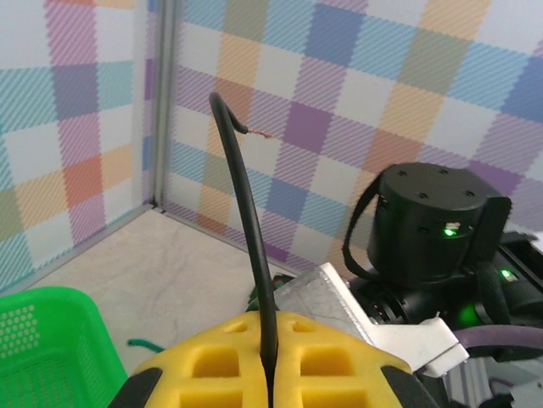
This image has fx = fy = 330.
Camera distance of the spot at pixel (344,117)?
That's 0.649 meters.
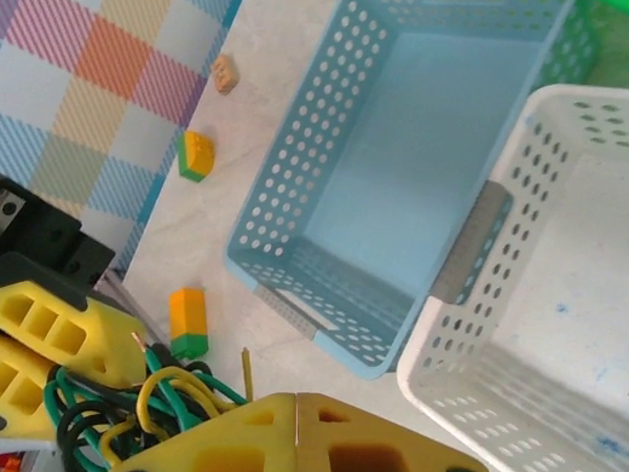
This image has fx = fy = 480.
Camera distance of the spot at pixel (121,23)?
That's 0.655 meters.
